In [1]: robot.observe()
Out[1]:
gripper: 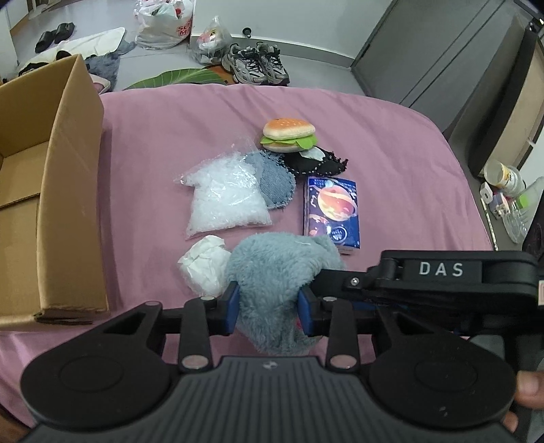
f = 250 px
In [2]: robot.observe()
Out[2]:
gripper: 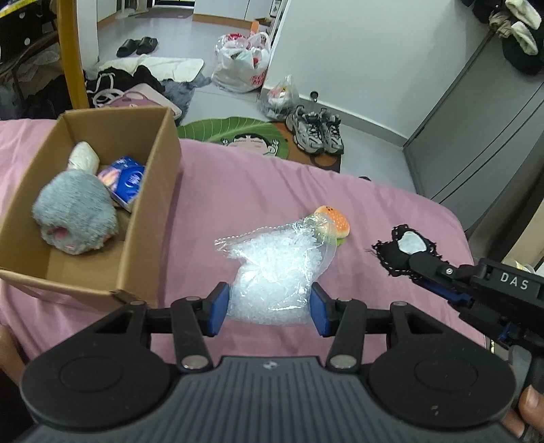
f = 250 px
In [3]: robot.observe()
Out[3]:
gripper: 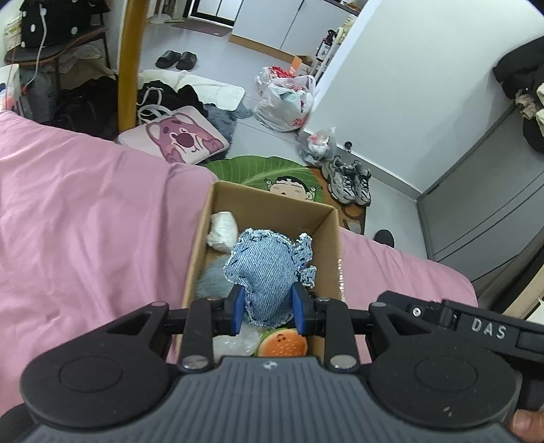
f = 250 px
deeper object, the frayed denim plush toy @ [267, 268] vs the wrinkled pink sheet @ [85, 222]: wrinkled pink sheet
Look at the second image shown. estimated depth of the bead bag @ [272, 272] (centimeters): 14.9
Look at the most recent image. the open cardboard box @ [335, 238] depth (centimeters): 29.3
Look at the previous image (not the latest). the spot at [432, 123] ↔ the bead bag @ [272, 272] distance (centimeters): 144.6
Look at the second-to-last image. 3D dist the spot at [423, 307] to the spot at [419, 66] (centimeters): 121.0
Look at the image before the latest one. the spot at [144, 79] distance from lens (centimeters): 94.8
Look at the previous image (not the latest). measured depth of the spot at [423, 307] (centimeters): 29.3
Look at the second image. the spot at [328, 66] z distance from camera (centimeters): 101.8
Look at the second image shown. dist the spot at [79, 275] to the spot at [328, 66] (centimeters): 125.2
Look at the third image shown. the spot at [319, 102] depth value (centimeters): 113.7
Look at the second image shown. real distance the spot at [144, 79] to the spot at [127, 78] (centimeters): 9.0
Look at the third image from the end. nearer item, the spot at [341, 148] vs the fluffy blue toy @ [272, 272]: fluffy blue toy @ [272, 272]
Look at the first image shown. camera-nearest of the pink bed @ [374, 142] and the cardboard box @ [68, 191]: cardboard box
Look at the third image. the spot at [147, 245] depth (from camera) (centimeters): 29.7
